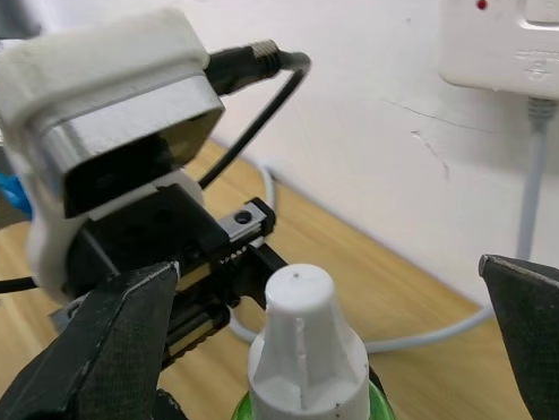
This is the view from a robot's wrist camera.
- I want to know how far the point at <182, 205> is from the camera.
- 153 mm
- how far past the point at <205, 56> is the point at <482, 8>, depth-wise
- 78 mm
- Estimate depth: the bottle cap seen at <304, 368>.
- 98 mm
